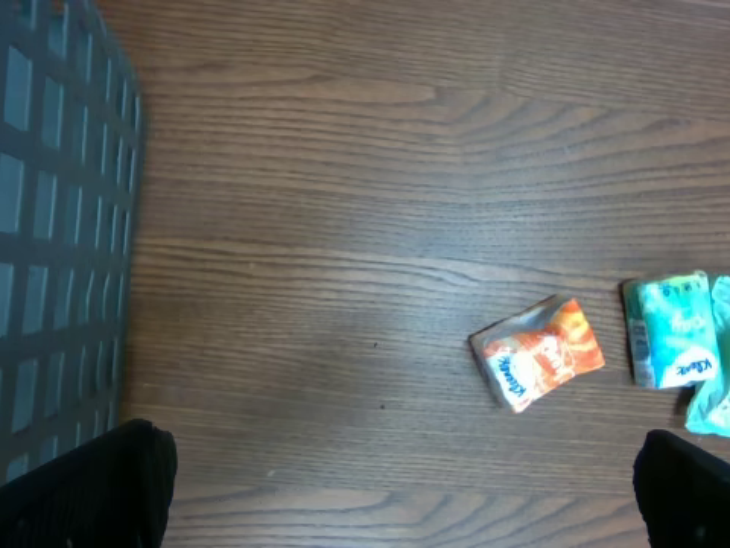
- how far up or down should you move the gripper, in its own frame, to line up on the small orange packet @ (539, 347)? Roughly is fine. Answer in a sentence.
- It's 0.11 meters down.
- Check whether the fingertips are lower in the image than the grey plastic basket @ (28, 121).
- Yes.
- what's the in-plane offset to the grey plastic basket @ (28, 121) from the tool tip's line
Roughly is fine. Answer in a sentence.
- Move 0.13 meters left and 0.04 meters up.
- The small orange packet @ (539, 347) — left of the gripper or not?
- no
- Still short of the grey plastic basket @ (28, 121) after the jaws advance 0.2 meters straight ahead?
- no
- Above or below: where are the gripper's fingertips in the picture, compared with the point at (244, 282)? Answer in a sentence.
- In the picture, the gripper's fingertips are below the point at (244, 282).
